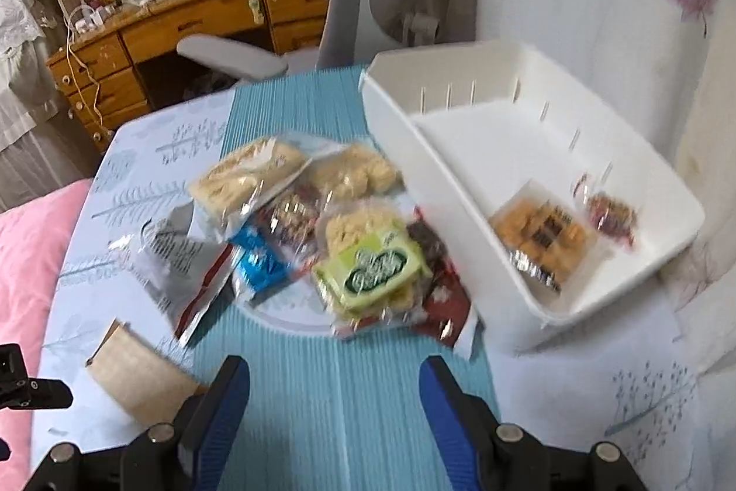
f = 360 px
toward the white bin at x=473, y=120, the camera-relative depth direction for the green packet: farther
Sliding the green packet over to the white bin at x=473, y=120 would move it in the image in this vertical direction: up.
